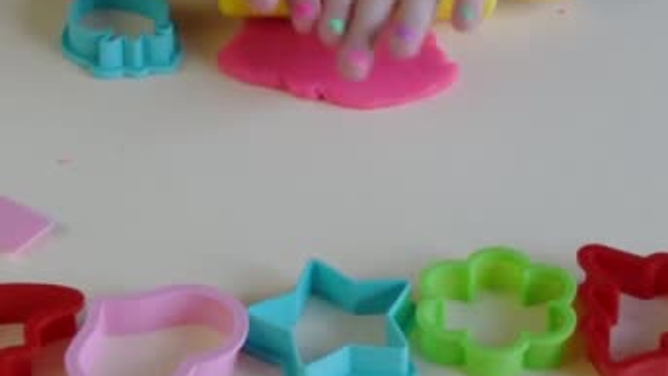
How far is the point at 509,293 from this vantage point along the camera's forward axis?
0.52 m

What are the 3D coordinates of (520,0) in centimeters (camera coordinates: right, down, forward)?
(8, -8, 67)

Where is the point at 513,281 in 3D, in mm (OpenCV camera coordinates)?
(63, 33, 522)

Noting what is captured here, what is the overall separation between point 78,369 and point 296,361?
0.07 metres

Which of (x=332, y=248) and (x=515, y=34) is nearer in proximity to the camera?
(x=332, y=248)

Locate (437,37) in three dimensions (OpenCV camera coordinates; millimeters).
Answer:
(45, -65, 648)

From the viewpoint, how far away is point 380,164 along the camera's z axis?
57 cm

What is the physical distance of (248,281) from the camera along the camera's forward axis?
52 cm

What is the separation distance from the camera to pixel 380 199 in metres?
0.56

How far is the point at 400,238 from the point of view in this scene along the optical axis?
1.78 feet

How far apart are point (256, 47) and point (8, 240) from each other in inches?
5.9

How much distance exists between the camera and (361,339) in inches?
20.1

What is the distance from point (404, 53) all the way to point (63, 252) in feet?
0.54

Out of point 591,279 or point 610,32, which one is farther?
point 610,32

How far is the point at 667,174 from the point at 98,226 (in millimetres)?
214

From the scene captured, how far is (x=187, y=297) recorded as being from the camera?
51cm

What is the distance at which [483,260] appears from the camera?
520 mm

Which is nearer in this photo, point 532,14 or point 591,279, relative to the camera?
point 591,279

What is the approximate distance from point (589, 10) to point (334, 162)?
0.16 metres

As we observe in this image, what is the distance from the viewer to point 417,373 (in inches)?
19.4

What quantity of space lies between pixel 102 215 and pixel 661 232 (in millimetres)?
204
